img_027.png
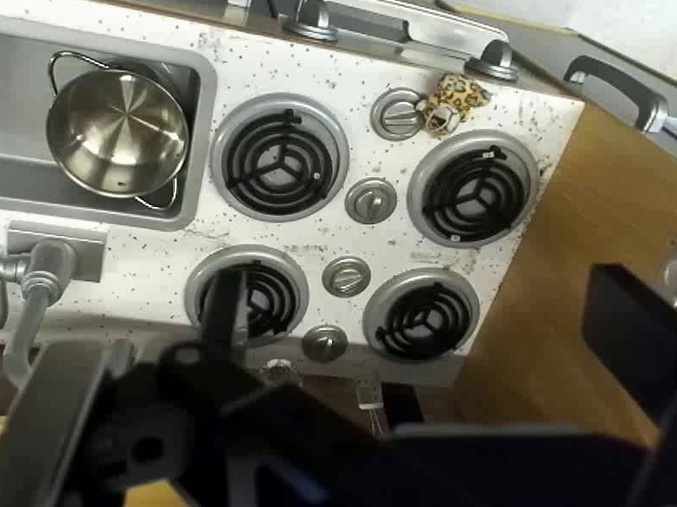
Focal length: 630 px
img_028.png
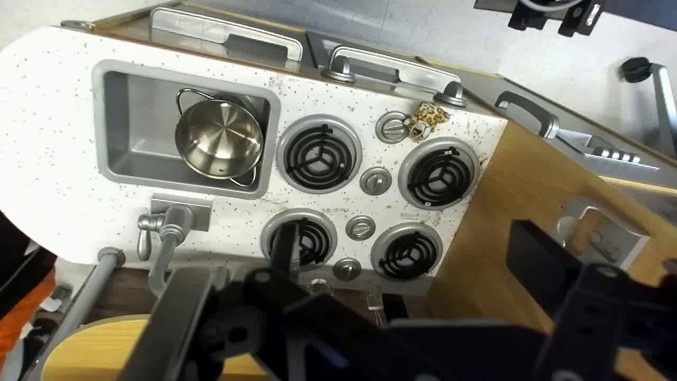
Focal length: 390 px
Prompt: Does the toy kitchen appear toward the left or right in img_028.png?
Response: Right

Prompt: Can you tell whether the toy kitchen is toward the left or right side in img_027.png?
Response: Right

